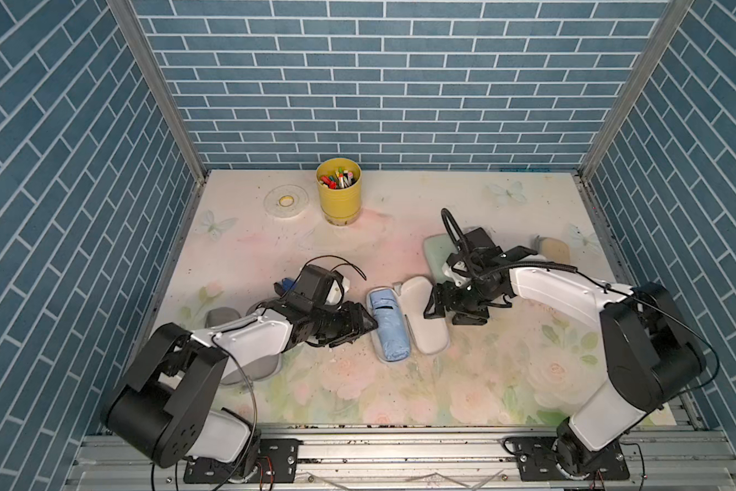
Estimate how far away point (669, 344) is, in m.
0.49
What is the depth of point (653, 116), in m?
0.98
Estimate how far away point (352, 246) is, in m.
1.06
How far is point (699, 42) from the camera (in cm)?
84.4
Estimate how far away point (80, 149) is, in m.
0.76
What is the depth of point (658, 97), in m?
0.96
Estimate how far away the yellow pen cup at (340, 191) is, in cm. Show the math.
Opposite edges: (319, 191), (361, 191)
Real span ≈ 10.6 cm
Span in pixels = 361 − 319 = 42 px
Focal length ≈ 410 px
Depth = focal length × real span ÷ span in pixels = 410 × 10.6 ÷ 42 = 103.5 cm
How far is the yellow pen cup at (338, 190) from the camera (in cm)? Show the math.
Opposite edges: (338, 156), (338, 225)
Real span ≈ 18.2 cm
Span in pixels = 225 − 156 = 69 px
Depth = focal length × real span ÷ span in pixels = 410 × 18.2 ÷ 69 = 108.1 cm
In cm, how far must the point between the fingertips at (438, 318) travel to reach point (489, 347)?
13.1
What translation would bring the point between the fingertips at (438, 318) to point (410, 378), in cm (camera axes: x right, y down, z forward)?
-6.3, 11.7, -3.6
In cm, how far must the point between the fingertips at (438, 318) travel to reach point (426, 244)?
20.7
